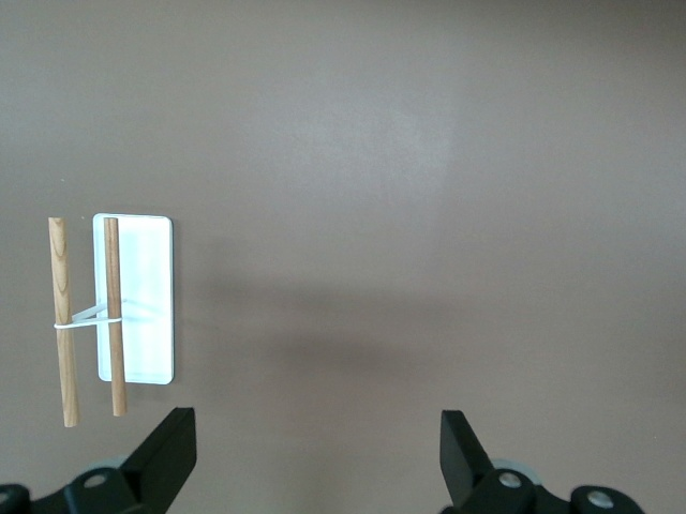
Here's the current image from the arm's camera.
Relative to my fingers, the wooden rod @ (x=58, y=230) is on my left.
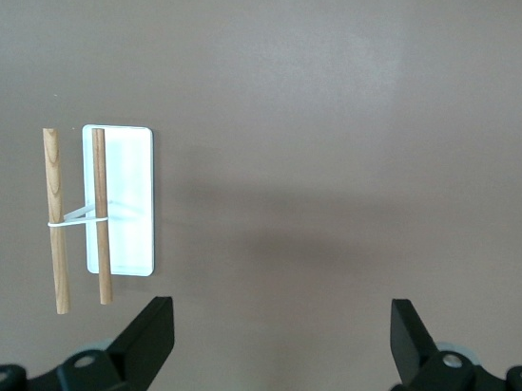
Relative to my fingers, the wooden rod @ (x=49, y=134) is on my left.
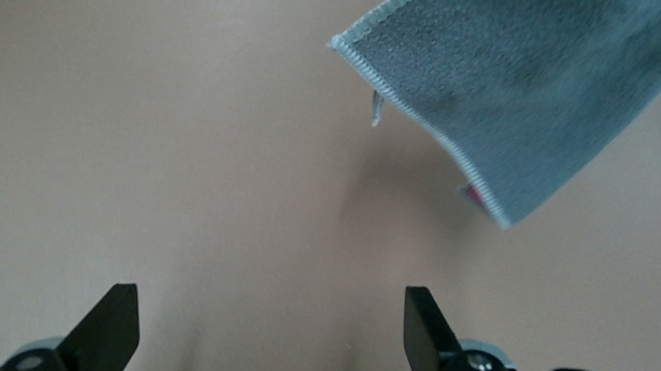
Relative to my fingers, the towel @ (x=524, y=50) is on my right.
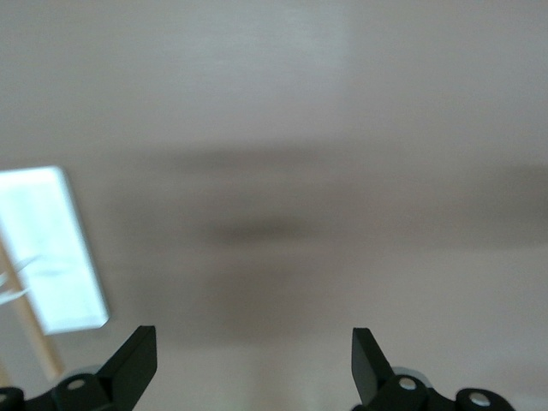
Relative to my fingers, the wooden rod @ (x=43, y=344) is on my left.
